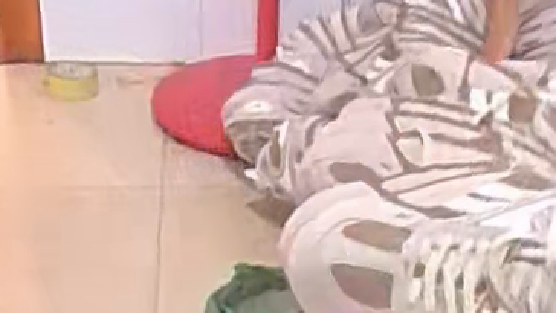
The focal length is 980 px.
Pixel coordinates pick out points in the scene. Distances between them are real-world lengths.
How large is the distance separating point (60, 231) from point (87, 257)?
2.77 inches

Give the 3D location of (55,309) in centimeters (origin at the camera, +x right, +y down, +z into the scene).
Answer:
(-41.5, 28.6, 185.4)

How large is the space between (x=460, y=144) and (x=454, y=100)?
0.089 meters

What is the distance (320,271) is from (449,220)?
104mm

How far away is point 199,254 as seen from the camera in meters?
1.812

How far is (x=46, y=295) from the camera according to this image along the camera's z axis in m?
1.868

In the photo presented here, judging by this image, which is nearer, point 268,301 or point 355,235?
point 355,235

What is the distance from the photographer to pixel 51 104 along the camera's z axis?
6.918 feet

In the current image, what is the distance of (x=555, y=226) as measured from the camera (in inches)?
26.58

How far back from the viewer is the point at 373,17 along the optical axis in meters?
1.645

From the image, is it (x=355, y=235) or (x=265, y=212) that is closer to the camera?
(x=355, y=235)

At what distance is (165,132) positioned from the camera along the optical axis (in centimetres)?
202.0

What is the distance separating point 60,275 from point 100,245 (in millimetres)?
93

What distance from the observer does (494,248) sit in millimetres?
682

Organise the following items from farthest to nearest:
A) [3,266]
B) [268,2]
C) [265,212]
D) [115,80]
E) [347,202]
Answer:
[268,2], [115,80], [3,266], [265,212], [347,202]

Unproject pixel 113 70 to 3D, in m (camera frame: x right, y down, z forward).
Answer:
(-0.391, -0.204, 2.381)

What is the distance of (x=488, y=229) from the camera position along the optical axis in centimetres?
70.1

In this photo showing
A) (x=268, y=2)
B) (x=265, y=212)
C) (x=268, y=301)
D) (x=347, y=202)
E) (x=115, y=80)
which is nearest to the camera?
(x=347, y=202)

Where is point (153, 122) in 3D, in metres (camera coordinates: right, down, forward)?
(-0.260, -0.070, 2.082)

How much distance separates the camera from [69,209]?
1.841 meters

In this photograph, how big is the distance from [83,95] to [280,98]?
2.126 feet

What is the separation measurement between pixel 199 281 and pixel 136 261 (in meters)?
0.132

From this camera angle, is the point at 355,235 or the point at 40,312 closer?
the point at 355,235
